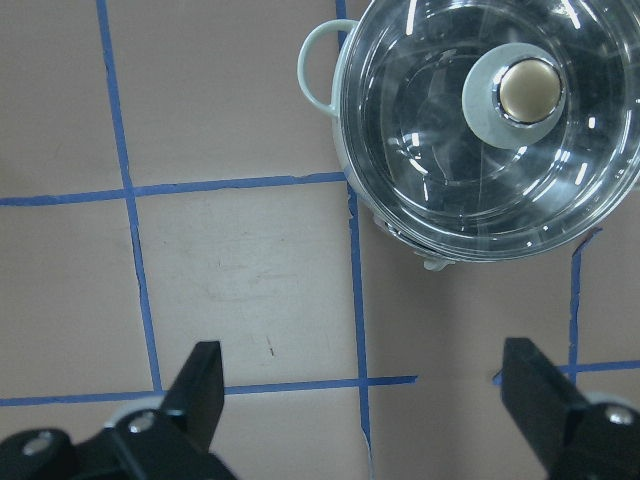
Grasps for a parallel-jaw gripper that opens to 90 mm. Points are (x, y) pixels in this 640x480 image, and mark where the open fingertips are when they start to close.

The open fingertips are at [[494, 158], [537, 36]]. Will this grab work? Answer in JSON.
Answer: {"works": true}

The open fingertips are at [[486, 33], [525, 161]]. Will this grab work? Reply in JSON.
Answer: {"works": true}

